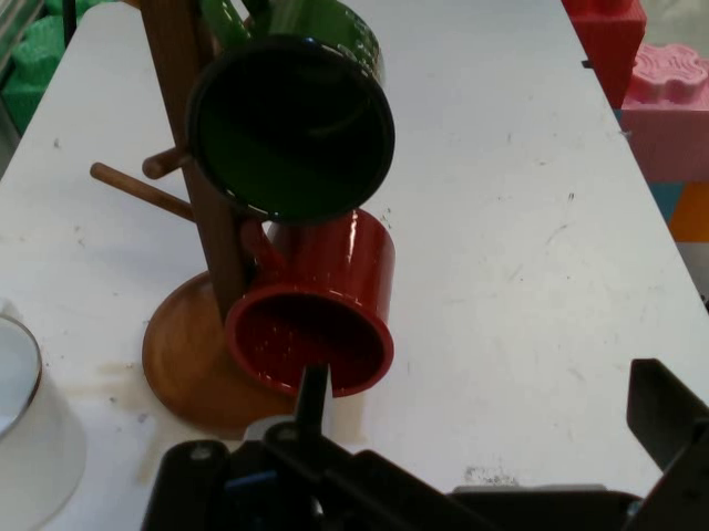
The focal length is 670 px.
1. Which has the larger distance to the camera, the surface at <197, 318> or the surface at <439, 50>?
The surface at <439, 50>, by depth.
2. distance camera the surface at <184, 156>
Its depth is about 30.3 cm.
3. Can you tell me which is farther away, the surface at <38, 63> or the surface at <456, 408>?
The surface at <38, 63> is the farther one.
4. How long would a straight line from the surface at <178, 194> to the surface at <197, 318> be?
Roughly 16.4 cm.
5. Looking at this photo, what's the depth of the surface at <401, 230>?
Estimated at 57.4 cm.
